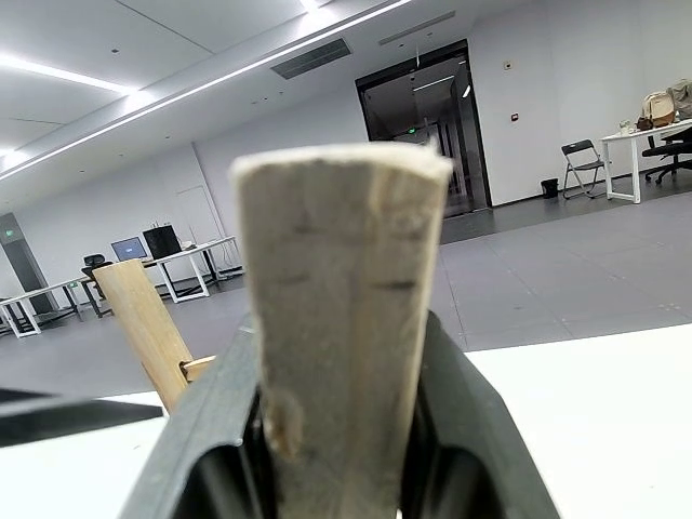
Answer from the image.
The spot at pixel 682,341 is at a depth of 30 centimeters.
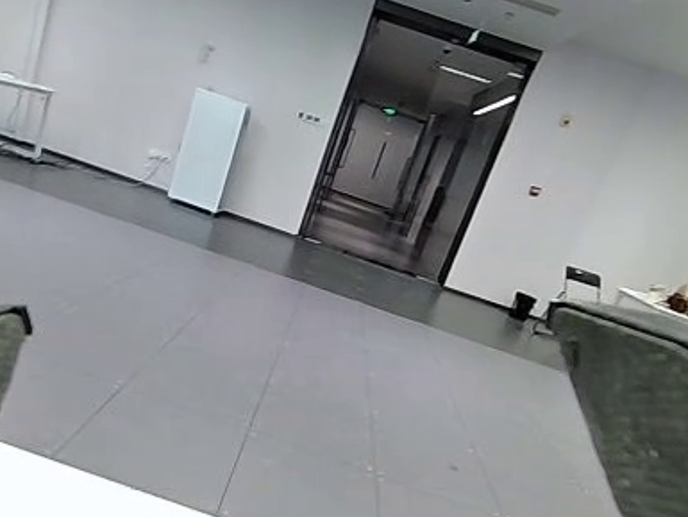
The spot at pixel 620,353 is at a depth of 8 centimeters.
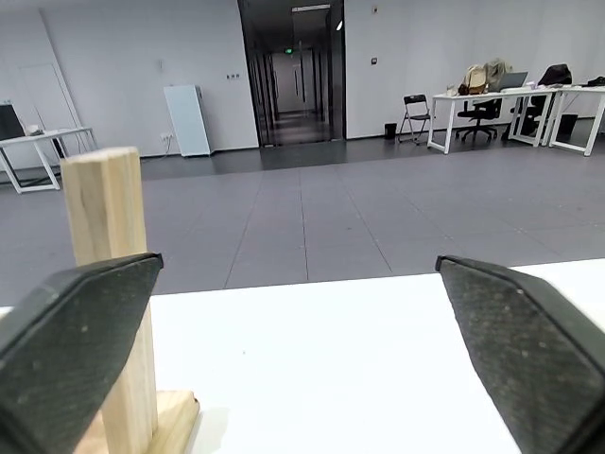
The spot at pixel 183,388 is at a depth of 28 centimeters.
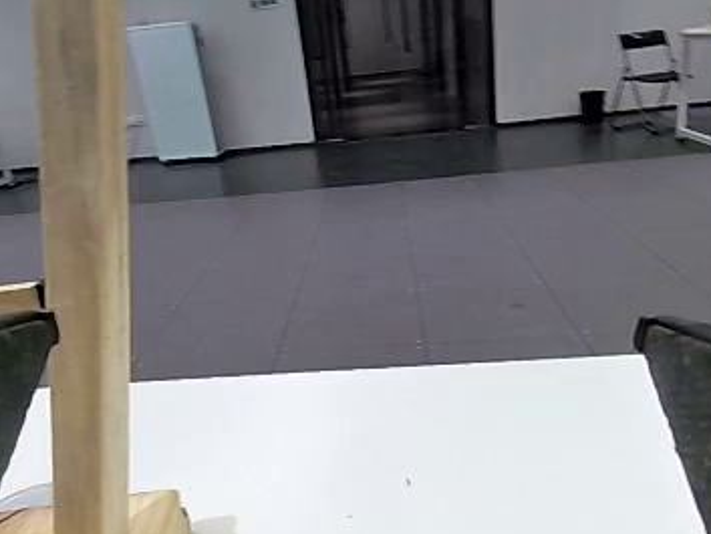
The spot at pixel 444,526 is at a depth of 27 centimeters.
